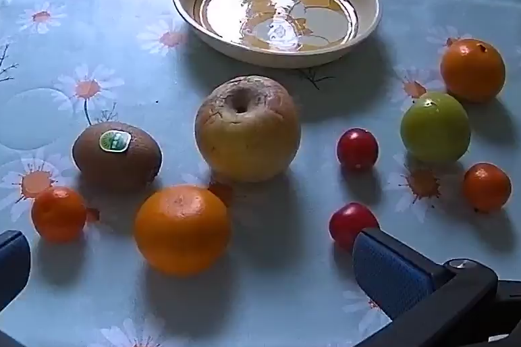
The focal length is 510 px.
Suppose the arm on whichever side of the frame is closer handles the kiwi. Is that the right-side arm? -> no
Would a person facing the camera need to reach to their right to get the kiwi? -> yes
